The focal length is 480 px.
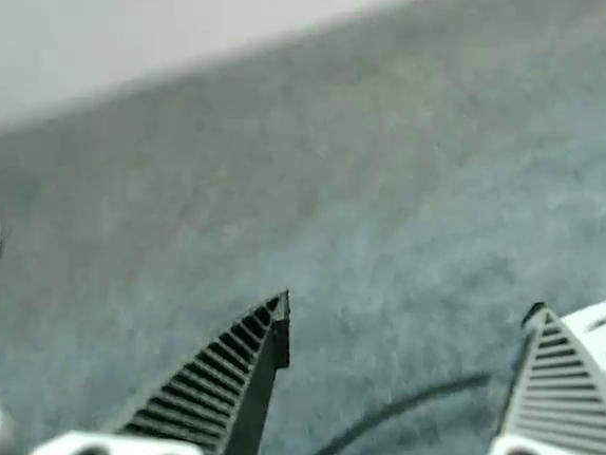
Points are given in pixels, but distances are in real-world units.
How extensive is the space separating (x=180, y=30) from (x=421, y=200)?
265 mm

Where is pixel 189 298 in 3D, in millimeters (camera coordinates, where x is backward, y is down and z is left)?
(-252, 37, 60)

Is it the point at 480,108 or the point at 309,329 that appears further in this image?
the point at 480,108

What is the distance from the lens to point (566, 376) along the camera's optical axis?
8.9cm

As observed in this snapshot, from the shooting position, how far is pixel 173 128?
1.152ft

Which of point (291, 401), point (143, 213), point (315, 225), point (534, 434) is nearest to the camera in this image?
point (534, 434)

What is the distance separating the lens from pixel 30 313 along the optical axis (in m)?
0.266

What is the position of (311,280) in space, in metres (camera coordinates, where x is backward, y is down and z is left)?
(-0.244, 0.027, -0.005)

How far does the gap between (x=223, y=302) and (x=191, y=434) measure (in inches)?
6.45

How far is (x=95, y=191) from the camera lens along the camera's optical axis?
322mm

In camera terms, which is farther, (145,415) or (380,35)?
(380,35)

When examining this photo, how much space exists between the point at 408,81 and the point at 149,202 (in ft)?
0.633

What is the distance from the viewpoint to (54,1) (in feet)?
1.195

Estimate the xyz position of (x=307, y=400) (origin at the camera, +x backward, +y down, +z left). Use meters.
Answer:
(-0.205, 0.075, -0.002)

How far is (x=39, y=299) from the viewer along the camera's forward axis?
27.1 centimetres

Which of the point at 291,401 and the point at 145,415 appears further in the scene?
the point at 291,401

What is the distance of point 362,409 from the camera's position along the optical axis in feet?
0.651

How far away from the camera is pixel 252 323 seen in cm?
11.6

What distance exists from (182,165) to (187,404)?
252 mm

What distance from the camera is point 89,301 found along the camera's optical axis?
26.3 cm

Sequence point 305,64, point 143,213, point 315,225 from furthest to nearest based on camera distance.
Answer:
point 305,64, point 143,213, point 315,225

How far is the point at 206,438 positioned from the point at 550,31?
1.197 ft
